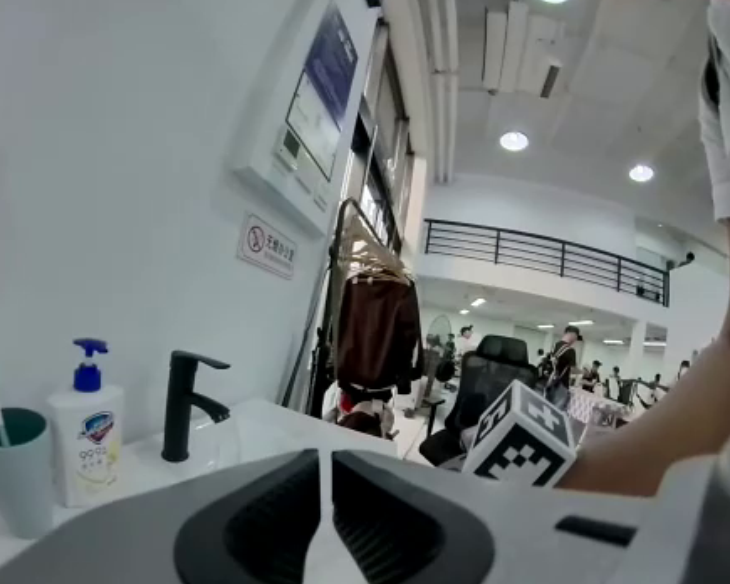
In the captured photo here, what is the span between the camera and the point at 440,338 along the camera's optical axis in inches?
157.07

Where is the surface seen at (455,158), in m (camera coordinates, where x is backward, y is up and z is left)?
(-5.203, 2.869, -1.981)

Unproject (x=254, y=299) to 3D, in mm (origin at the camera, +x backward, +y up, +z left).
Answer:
(-601, -15, 279)

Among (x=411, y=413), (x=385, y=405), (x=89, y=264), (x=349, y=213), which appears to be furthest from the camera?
(x=411, y=413)

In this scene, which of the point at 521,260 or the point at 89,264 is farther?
the point at 521,260

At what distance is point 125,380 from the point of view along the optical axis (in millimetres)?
273

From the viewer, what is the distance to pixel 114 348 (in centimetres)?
26.0

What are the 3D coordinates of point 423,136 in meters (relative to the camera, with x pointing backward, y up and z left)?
(-4.181, 2.706, -1.073)

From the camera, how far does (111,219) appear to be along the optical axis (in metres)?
0.247

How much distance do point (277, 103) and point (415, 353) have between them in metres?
1.354

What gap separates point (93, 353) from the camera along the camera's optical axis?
0.168 m

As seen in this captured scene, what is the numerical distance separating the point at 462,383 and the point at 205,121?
188.4cm

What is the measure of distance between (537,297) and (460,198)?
2602 mm

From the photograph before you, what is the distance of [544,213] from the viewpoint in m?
4.910

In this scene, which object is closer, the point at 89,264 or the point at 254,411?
the point at 89,264

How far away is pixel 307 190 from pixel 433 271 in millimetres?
4948

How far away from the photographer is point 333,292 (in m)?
0.862

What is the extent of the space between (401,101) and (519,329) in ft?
15.255

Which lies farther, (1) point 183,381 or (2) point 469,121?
(2) point 469,121

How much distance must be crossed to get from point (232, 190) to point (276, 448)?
1.792 ft

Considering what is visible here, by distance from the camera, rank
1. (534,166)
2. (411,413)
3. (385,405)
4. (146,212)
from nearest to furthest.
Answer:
(146,212), (385,405), (411,413), (534,166)

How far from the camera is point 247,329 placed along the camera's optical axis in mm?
585

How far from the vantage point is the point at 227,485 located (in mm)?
58
